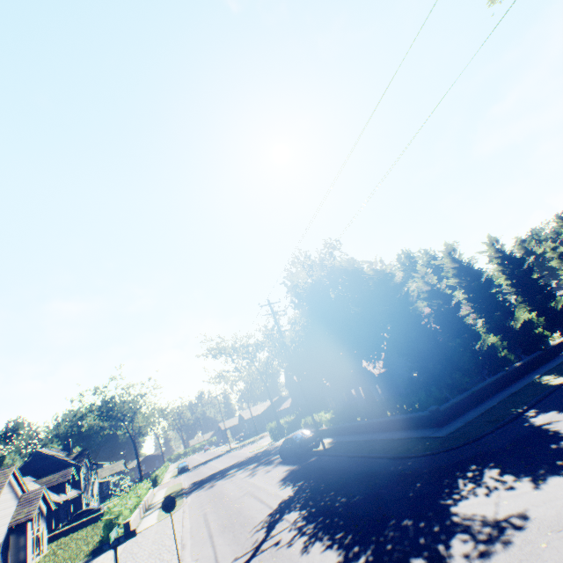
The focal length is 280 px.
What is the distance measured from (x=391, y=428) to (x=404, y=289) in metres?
8.80

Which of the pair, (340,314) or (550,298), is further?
(550,298)

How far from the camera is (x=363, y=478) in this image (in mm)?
11852

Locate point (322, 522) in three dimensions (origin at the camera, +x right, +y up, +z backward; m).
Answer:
(1.36, -8.01, -9.37)

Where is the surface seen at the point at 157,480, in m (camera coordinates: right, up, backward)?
(-21.05, -33.93, -47.94)

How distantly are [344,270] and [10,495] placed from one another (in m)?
35.2

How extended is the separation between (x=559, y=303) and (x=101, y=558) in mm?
37613

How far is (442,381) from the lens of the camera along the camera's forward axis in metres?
16.2

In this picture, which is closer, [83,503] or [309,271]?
[309,271]

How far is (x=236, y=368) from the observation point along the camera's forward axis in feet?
151

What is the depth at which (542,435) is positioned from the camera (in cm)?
904

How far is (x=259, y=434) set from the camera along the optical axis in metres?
69.4

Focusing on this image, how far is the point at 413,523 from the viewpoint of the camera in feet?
23.7

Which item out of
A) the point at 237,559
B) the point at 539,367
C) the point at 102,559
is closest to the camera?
the point at 237,559

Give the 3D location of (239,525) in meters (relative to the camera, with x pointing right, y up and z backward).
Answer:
(-1.81, -10.58, -12.20)

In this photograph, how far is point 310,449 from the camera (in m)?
20.5

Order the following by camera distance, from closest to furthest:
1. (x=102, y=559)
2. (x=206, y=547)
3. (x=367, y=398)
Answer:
(x=206, y=547)
(x=102, y=559)
(x=367, y=398)

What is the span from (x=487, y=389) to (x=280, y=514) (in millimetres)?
13224

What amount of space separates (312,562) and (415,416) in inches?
420

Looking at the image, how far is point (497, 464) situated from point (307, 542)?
6.12 meters

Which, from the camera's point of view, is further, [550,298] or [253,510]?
[550,298]

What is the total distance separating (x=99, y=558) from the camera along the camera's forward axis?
53.6 feet
